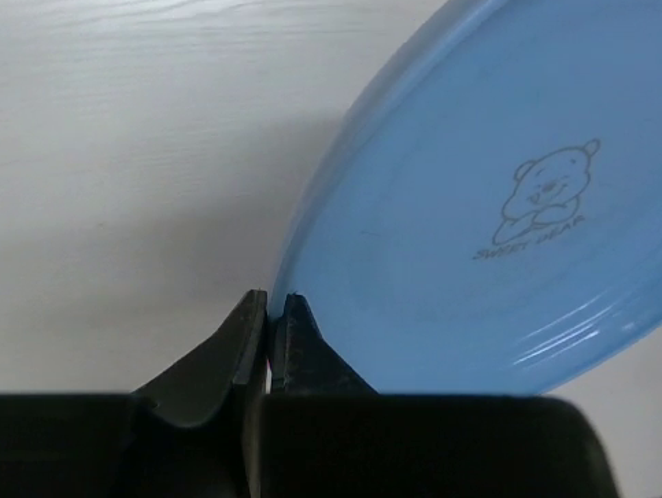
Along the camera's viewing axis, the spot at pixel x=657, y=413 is 44 centimetres out.
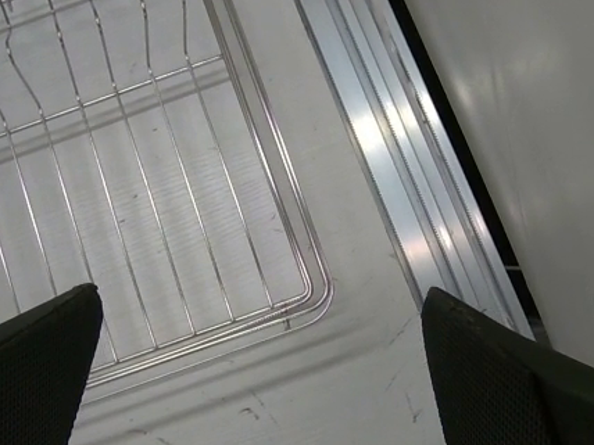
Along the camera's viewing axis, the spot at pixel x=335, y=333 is 41 centimetres out.
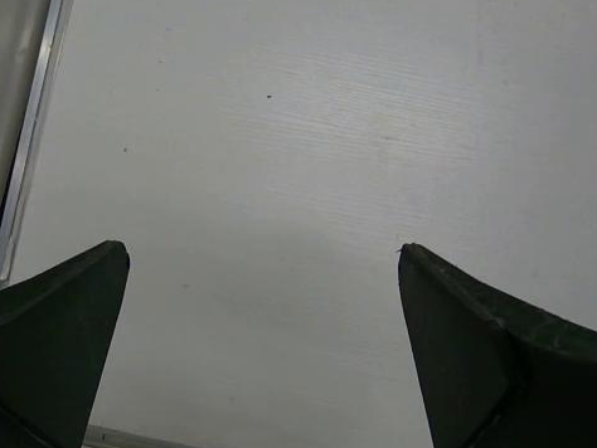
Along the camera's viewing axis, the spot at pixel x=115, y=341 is 43 centimetres out.
